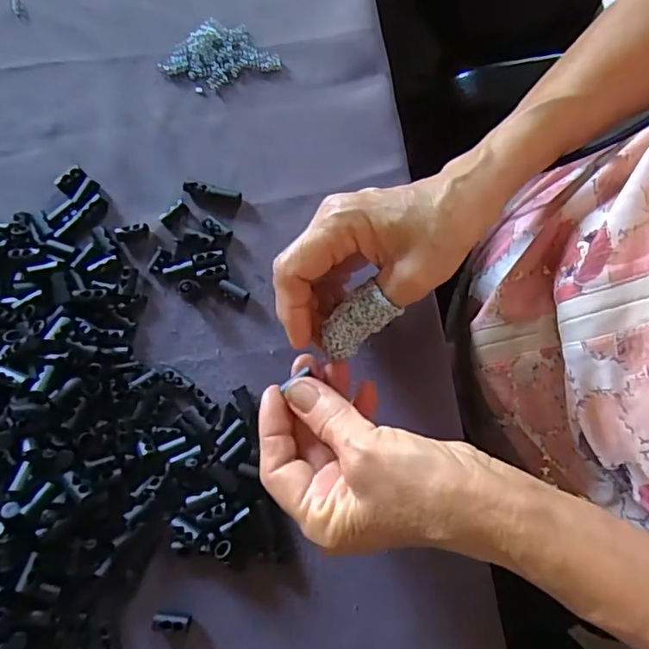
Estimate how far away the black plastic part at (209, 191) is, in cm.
35.7
